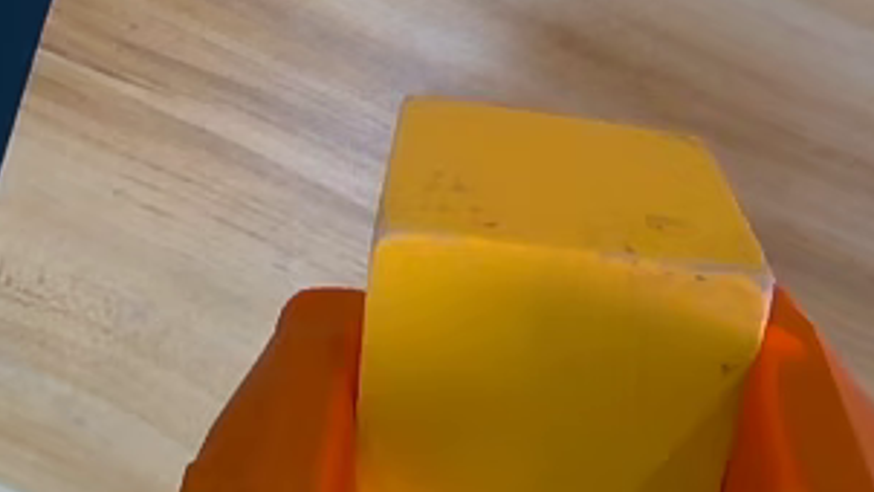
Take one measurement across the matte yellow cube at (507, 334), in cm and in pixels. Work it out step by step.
Actual size ≈ 4.2 cm
Edge pixels: (367, 317), (749, 365)
Size in the image = √((749 - 367)² + (365 - 317)²) = 385 px
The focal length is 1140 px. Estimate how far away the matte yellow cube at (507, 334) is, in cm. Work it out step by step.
Distance from the camera = focal length × actual size / size in the image = 1140 × 4.2 / 385 = 12.4 cm
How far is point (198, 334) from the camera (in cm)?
23.0
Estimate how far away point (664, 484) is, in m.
0.13
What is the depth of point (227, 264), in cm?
22.5
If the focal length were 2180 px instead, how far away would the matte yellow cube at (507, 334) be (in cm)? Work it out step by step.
Distance from the camera = focal length × actual size / size in the image = 2180 × 4.2 / 385 = 23.8 cm
